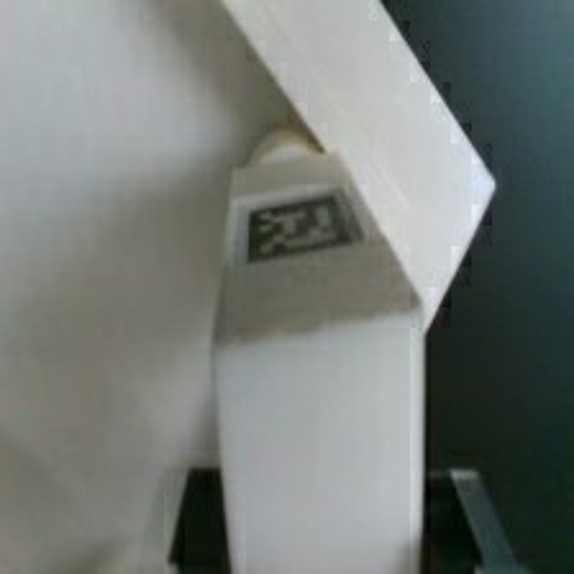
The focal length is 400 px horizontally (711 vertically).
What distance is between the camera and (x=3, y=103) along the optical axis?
137mm

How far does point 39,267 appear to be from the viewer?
148 millimetres

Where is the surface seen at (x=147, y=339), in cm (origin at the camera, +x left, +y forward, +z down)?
(5.5, 15.5, 1.2)

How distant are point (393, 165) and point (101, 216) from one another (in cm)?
10.2

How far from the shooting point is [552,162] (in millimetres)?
152

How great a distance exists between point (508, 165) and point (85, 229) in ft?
0.510

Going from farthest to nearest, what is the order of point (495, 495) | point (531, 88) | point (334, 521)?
point (495, 495) → point (531, 88) → point (334, 521)

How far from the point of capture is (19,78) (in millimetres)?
136

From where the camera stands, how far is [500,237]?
0.512ft

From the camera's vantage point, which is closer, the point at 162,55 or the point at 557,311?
the point at 162,55

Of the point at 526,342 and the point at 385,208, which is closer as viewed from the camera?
the point at 385,208

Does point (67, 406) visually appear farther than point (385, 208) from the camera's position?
Yes

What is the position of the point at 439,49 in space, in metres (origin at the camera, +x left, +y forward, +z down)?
(-0.052, 0.143, -0.046)

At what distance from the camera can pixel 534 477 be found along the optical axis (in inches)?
6.94

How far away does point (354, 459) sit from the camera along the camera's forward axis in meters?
0.059

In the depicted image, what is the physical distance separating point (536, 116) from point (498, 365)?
5.6cm

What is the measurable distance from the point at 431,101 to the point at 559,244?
0.257ft

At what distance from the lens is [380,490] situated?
0.197 ft

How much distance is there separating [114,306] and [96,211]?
0.021 meters

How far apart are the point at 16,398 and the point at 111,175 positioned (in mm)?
65

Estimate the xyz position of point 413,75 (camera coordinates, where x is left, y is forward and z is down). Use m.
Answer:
(-0.035, 0.116, -0.033)

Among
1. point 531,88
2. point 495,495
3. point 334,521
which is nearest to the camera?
point 334,521

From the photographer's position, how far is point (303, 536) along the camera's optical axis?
61 mm
